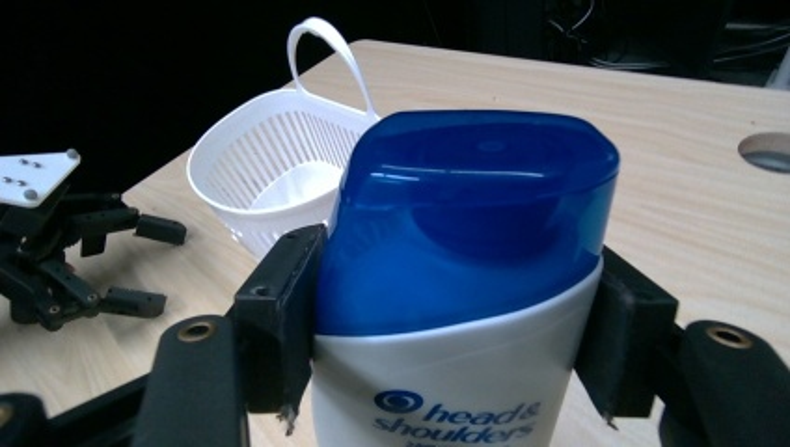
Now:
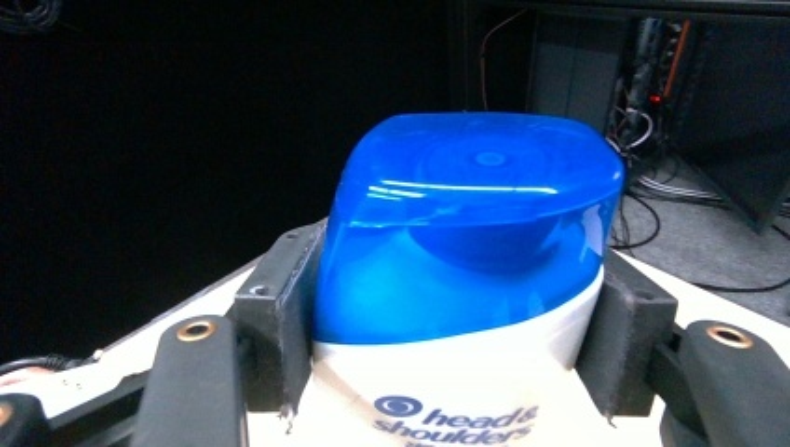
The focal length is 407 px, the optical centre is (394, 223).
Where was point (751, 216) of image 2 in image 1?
[692, 74]
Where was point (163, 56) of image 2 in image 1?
out of view
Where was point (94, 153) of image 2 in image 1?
[33, 82]
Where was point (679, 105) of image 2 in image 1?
out of view
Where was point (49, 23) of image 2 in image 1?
out of view
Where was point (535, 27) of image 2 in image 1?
out of view
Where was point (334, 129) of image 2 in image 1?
[274, 43]
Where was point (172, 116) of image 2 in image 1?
[104, 39]
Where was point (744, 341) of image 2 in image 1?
on the gripper
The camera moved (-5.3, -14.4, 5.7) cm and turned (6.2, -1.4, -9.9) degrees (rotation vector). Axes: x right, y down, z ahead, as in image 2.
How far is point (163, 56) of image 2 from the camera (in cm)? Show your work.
Same point in image 1: out of view, so can't triangulate
Depth ≈ 66.3 cm
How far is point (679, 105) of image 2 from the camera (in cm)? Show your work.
Same point in image 1: out of view, so can't triangulate
Depth ≈ 149.5 cm
